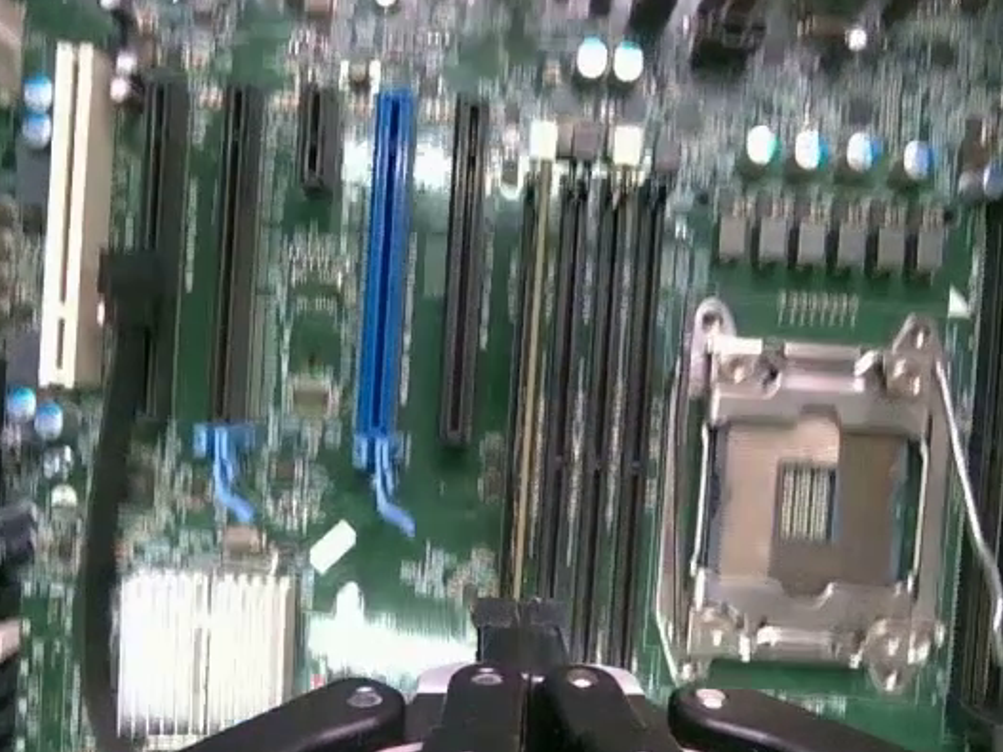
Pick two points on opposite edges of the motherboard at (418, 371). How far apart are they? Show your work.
Real size ~ 26.4 cm
Endpoints: (12, 383), (974, 355)
Size in pixels = sqrt((974 - 12)**2 + (383 - 355)**2) = 962 px
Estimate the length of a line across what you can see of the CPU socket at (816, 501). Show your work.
Real size ~ 8.6 cm
Endpoints: (806, 662), (826, 342)
Size in pixels = sqrt((826 - 806)**2 + (662 - 342)**2) = 321 px
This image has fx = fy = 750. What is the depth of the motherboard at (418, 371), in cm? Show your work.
Depth = focal length * real size / size in pixels = 750 * 26.4 / 962 = 20.6 cm
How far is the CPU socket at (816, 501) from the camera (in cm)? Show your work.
Depth = focal length * real size / size in pixels = 750 * 8.6 / 321 = 20.1 cm
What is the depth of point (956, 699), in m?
0.202
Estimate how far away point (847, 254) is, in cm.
19.6
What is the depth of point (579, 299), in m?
0.202
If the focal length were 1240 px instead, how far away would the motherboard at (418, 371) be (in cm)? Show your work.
Depth = focal length * real size / size in pixels = 1240 * 26.4 / 962 = 34.0 cm
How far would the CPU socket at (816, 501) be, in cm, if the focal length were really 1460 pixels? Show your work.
Depth = focal length * real size / size in pixels = 1460 * 8.6 / 321 = 39.1 cm
